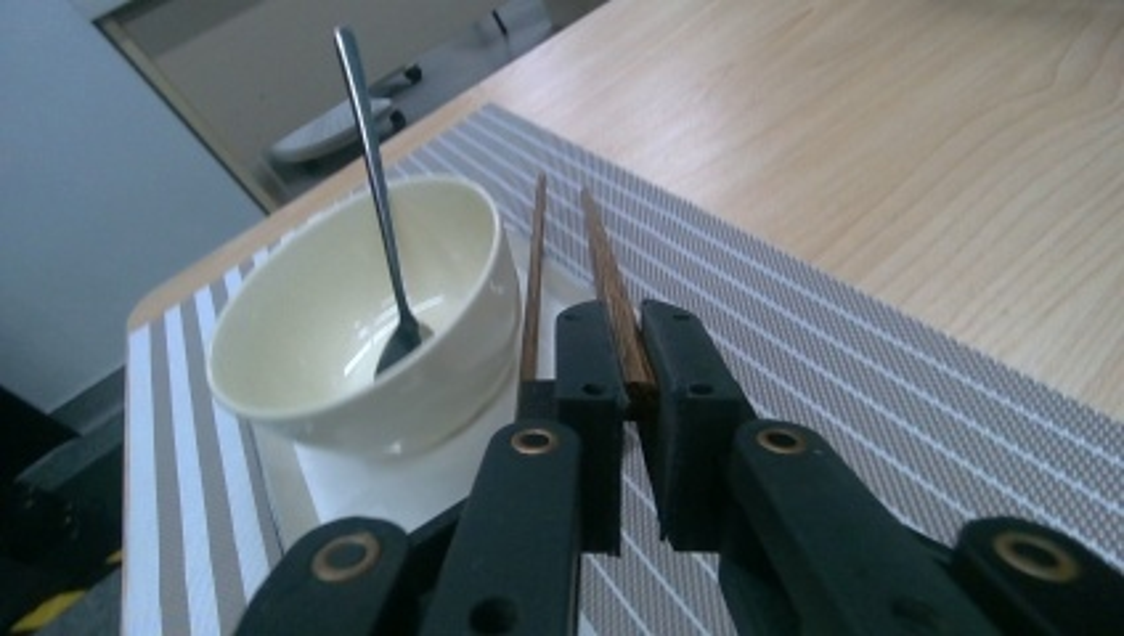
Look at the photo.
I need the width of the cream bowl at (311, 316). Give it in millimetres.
The cream bowl at (311, 316): about 112 millimetres.
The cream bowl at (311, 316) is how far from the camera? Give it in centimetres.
That's 24.8 centimetres.
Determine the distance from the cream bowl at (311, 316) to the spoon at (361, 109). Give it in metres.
The distance is about 0.094 metres.
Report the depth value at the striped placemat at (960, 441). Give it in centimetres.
Depth: 17.2 centimetres.
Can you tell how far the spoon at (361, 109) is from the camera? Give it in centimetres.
Roughly 25.4 centimetres from the viewpoint.
